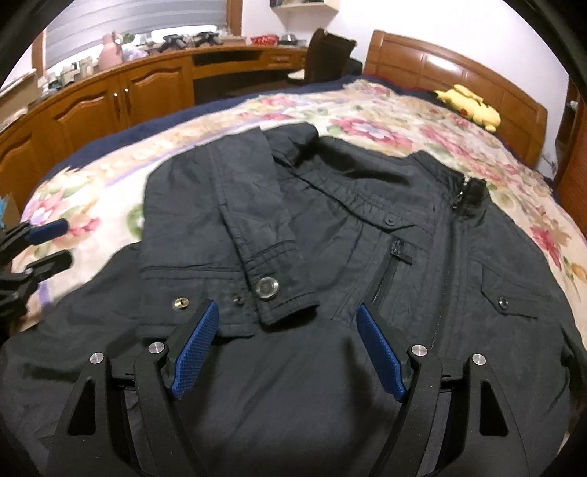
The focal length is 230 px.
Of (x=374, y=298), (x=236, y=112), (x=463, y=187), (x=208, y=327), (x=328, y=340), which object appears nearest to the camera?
(x=208, y=327)

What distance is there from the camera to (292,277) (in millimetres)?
152

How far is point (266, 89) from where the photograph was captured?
1130mm

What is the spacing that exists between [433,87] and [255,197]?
1666mm

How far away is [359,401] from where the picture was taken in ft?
0.336

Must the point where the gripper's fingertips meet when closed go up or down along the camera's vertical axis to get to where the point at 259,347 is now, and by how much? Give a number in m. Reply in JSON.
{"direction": "down", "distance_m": 0.028}

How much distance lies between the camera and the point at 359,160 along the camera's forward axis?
0.287 m

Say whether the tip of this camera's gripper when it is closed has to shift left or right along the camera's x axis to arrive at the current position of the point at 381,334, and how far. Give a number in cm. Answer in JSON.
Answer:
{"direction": "right", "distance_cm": 3.7}

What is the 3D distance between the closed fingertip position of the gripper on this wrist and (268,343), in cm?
2.9

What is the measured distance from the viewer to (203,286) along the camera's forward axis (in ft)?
0.481

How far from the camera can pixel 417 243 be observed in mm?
215

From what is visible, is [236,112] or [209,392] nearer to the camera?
[209,392]

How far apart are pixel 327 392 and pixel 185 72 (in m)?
1.269

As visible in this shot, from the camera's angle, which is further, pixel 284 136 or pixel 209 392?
pixel 284 136

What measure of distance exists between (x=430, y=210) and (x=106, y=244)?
39.1cm

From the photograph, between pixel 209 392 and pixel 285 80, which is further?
pixel 285 80

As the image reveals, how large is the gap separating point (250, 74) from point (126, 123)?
85.9 centimetres

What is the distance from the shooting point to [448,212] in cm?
25.5

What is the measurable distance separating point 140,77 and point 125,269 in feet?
3.410

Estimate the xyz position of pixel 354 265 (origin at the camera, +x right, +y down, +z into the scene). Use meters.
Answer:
(0.059, 0.019, 0.190)

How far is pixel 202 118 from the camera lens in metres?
0.480

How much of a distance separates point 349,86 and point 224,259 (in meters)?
1.305

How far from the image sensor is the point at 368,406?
9.9 cm

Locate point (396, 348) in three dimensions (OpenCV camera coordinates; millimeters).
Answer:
(41, 38, 70)

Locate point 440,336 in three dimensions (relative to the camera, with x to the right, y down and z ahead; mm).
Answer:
(126, 76, 143)

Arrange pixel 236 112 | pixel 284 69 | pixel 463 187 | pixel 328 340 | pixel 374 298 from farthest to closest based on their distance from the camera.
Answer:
pixel 284 69 → pixel 236 112 → pixel 463 187 → pixel 374 298 → pixel 328 340

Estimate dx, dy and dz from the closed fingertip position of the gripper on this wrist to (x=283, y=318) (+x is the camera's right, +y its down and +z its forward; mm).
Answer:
(-3, 12, 12)
